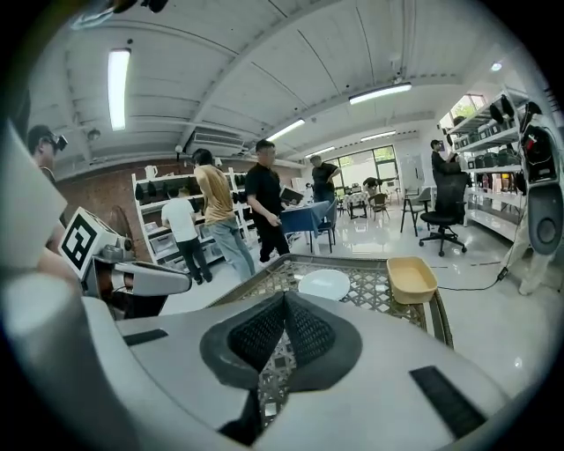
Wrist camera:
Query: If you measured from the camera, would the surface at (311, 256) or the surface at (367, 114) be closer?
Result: Of the surface at (311, 256) and the surface at (367, 114), the camera is closer to the surface at (311, 256).
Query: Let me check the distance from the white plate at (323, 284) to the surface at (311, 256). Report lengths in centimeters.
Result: The vector from the white plate at (323, 284) to the surface at (311, 256) has a length of 23 centimeters.
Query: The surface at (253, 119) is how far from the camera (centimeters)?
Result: Relative to the camera, the surface at (253, 119) sits at a depth of 250 centimeters.
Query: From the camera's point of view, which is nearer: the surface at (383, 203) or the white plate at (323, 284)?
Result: From the camera's viewpoint, the closer of the surface at (383, 203) and the white plate at (323, 284) is the white plate at (323, 284).
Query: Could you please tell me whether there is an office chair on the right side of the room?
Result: Yes, there is a black office chair on the right side of the room.
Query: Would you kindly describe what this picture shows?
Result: A fisheye view over a gripper's dark fingers shows a patterned table with a white plate and a yellowish container, in a bright room with several people, shelves and chairs.
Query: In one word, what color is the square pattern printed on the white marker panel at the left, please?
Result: Black
